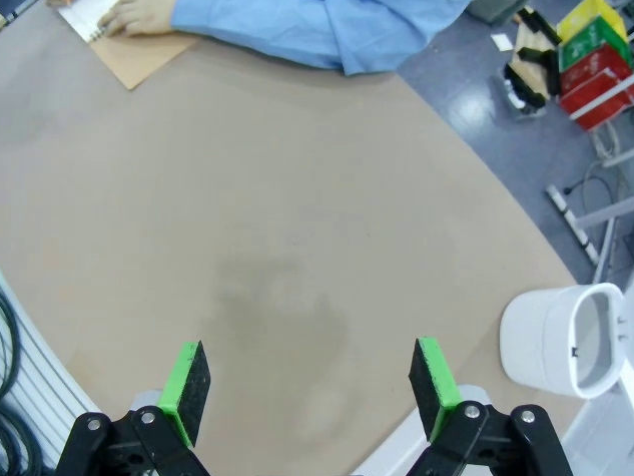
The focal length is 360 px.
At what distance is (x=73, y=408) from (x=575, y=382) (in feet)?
2.300

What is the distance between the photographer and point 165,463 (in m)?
0.071

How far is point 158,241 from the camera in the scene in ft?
1.304

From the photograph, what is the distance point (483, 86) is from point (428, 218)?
1.528 meters

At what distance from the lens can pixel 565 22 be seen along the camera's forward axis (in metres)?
1.748

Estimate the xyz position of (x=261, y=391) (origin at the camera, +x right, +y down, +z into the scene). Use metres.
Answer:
(-0.063, 0.175, 0.387)

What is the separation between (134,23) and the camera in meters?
0.408

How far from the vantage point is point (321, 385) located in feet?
1.305

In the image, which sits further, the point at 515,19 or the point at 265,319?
the point at 515,19

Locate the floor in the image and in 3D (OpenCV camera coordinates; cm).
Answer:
[516, 147], at (97.9, -44.8, 156.8)

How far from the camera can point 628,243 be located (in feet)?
5.381

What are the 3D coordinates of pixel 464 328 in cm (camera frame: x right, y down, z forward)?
(19.1, 11.6, 43.6)

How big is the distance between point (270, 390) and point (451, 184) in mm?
349

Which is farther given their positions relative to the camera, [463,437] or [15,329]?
[15,329]

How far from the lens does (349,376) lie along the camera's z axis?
405 mm

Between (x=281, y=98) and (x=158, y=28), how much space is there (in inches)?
8.32

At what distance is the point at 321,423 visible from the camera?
0.390 m

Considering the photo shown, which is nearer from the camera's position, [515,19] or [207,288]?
[207,288]
